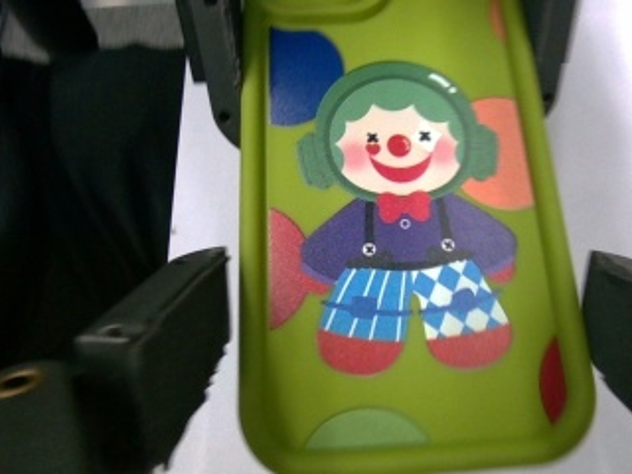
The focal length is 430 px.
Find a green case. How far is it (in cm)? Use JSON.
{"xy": [415, 370], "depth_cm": 8.0}
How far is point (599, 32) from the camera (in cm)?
20.6
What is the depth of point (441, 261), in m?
0.086
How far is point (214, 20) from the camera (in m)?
0.096
